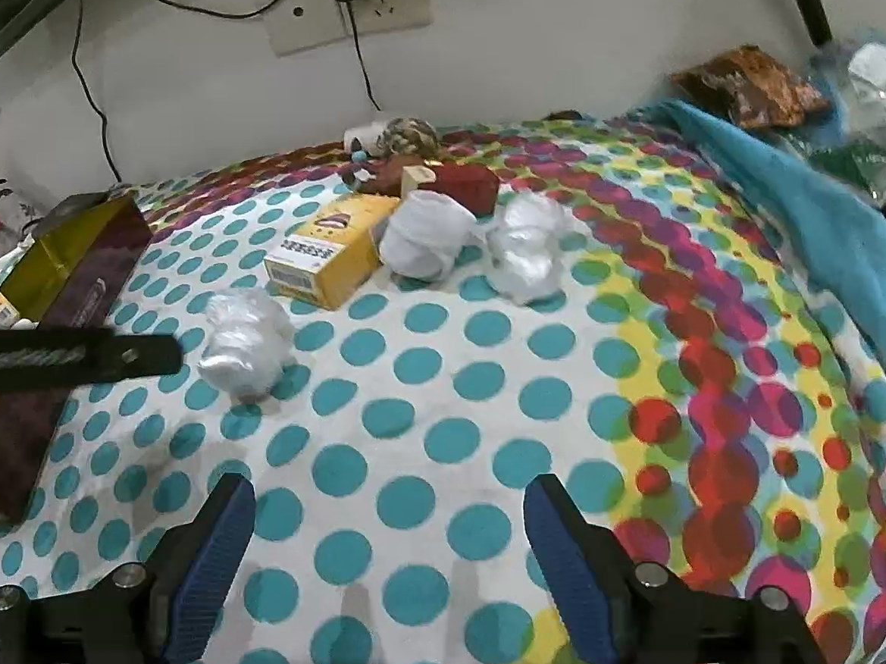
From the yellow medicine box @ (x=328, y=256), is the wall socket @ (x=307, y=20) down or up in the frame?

Up.

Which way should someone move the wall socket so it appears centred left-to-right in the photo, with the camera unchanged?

Right.

